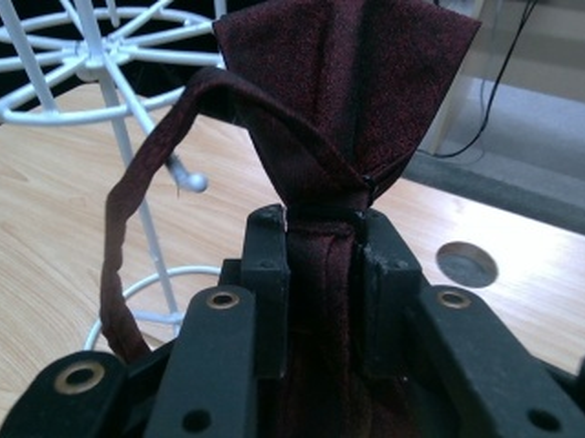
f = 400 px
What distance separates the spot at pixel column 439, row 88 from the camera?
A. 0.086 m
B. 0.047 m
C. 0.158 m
A

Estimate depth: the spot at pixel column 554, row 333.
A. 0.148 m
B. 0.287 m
B

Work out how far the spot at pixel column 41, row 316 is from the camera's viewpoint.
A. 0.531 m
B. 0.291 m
B

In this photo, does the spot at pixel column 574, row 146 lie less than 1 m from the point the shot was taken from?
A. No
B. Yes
A

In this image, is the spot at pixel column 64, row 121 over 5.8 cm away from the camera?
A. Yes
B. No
A

